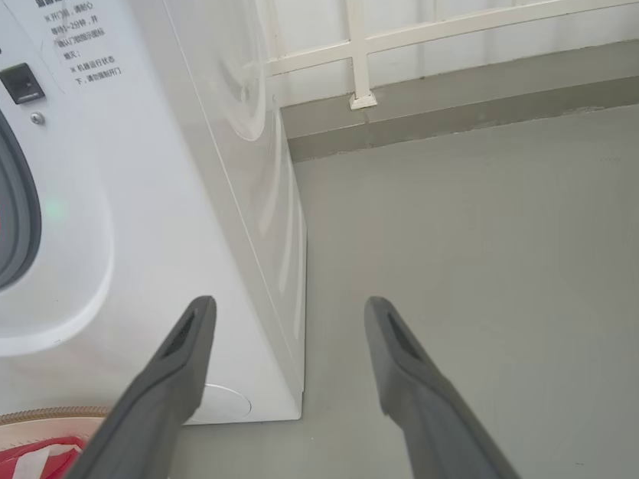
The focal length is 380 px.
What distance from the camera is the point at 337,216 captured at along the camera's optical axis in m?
0.801

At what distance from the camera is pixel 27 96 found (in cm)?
21.3

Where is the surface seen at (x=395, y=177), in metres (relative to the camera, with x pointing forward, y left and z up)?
(0.878, -0.170, 0.141)

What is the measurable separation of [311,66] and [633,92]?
2.454ft

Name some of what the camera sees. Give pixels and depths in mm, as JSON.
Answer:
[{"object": "white railing", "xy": [477, 17], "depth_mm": 895}, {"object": "low kerb", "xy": [516, 94], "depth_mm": 923}]

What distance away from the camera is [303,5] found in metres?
0.870

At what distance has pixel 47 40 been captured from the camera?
7.15 inches

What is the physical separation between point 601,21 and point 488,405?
103.7 cm

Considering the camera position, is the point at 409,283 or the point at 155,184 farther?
the point at 409,283

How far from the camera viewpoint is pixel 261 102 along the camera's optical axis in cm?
46.6

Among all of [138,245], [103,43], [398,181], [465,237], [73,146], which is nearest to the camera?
[103,43]

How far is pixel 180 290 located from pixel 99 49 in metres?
0.186

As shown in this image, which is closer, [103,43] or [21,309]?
[103,43]

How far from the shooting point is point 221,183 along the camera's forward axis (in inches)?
10.94

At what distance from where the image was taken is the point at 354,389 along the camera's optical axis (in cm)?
50.5

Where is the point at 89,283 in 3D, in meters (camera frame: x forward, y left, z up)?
(0.319, 0.209, -0.040)

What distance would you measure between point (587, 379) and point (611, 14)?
0.973m

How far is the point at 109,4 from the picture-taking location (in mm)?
174
